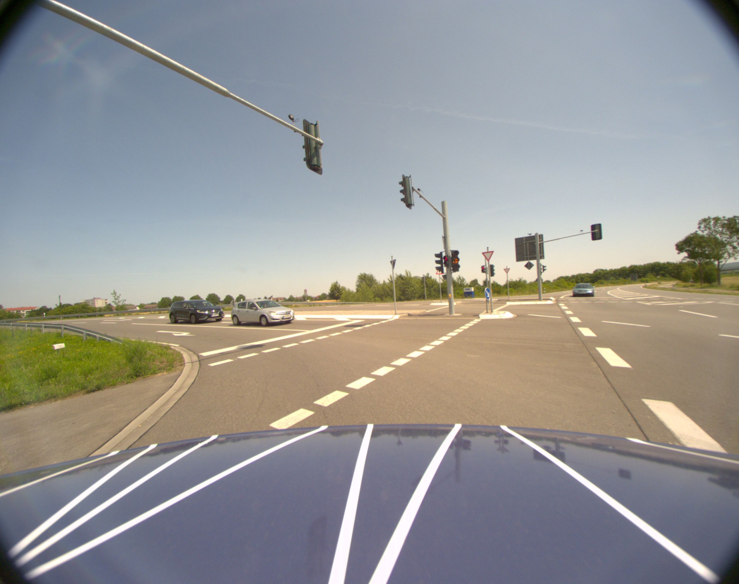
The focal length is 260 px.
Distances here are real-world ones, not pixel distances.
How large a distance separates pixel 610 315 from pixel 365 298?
34.9m

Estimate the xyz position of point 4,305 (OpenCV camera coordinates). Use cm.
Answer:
(-7248, 208, 5128)

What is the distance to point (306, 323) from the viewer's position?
1469cm

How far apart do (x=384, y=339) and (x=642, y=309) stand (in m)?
15.8

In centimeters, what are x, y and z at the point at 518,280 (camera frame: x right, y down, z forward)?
(3881, -374, 6831)

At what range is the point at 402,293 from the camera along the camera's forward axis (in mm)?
45010

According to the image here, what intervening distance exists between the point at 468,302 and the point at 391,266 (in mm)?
15928

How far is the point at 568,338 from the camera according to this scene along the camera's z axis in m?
7.80

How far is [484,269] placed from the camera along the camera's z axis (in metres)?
22.0

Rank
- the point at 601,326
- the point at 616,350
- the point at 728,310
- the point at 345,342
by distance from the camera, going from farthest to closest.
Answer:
1. the point at 728,310
2. the point at 601,326
3. the point at 345,342
4. the point at 616,350

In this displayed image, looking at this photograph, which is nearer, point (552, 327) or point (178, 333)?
point (552, 327)

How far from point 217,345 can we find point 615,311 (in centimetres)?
1990

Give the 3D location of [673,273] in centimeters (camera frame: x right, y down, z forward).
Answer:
(8822, -614, 7561)

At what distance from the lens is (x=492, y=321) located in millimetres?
11533

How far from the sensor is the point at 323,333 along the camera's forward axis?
36.3 ft

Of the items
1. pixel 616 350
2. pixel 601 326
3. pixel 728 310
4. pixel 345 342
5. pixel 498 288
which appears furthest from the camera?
pixel 498 288

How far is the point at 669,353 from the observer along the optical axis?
19.0 feet

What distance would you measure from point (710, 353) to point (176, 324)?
2569 centimetres

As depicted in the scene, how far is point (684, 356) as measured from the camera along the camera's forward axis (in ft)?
18.4

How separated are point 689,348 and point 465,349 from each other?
16.7 feet

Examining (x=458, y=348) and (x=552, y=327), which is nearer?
(x=458, y=348)

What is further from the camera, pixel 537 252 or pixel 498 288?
pixel 498 288

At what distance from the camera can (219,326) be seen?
53.9 feet
